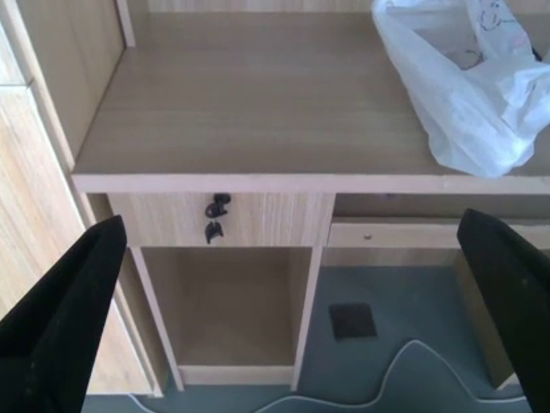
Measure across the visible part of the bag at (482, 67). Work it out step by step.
True size ~ 15.5 cm
Edges: (411, 100), (531, 46)
Size in the image = sqrt((531 - 411)**2 + (100 - 46)**2) = 132 px
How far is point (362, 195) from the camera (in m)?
0.573
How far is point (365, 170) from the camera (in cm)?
49.8
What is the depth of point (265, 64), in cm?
64.6
